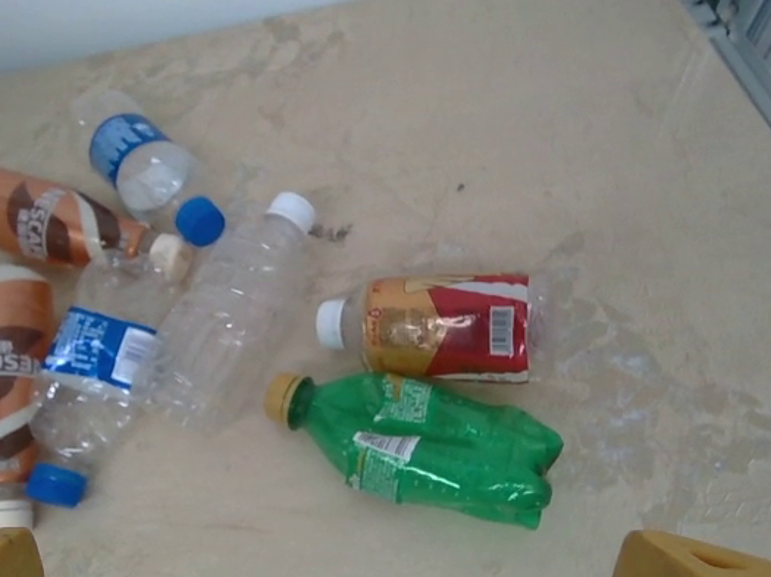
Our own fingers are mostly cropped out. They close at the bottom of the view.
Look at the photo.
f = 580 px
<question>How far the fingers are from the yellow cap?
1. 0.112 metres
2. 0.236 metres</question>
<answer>2. 0.236 metres</answer>
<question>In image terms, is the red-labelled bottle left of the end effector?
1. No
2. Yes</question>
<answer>1. No</answer>
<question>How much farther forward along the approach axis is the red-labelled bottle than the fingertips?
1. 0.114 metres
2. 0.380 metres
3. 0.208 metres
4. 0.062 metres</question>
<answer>3. 0.208 metres</answer>
